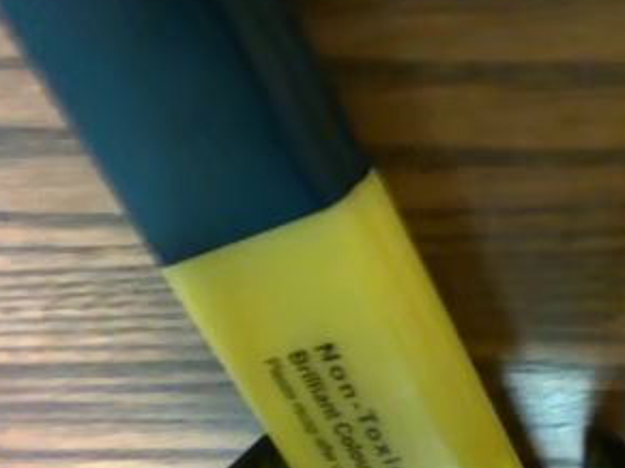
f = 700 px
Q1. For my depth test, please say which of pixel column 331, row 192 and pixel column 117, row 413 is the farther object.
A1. pixel column 117, row 413

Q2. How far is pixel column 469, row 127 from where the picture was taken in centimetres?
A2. around 8 centimetres

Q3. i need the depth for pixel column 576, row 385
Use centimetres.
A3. around 9 centimetres

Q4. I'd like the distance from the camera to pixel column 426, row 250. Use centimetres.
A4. around 8 centimetres

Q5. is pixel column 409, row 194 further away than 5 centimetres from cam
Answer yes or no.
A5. yes

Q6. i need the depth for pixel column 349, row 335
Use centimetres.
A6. around 7 centimetres

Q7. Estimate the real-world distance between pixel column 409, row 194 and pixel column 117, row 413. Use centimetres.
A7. around 6 centimetres

